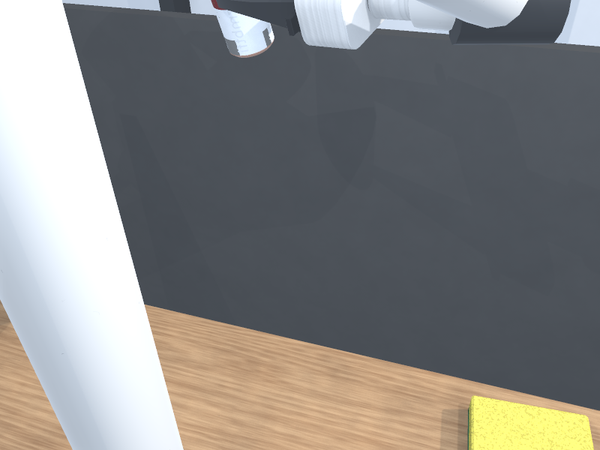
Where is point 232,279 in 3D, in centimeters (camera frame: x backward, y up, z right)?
(-103.7, -10.0, -12.5)

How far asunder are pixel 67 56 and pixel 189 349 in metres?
0.481

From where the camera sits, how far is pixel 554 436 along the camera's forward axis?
19.65 inches

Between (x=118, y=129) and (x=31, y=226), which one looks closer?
(x=31, y=226)

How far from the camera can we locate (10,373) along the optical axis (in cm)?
60.0

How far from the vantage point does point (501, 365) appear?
0.956m

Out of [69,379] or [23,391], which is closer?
[69,379]

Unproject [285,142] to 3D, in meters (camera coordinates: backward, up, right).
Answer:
(-0.815, 0.119, -0.021)

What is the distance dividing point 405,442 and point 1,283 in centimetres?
42.1

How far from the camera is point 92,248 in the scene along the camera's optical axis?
0.685 feet

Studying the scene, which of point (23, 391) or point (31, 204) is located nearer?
point (31, 204)

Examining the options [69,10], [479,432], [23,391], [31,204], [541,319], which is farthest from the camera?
[541,319]

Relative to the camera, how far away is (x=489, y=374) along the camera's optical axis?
97.9cm

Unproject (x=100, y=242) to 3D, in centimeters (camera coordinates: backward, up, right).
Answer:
(-21.1, -0.7, -7.5)

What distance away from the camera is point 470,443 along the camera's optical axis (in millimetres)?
503

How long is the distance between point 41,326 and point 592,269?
0.762m

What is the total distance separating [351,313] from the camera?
992 millimetres

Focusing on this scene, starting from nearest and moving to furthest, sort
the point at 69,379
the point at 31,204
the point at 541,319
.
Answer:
the point at 31,204 < the point at 69,379 < the point at 541,319

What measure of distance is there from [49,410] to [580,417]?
20.08 inches

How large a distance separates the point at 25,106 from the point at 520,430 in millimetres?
490

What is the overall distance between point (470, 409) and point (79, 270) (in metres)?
0.433

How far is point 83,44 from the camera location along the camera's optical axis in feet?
2.691

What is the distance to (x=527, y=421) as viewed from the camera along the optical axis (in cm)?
51.1
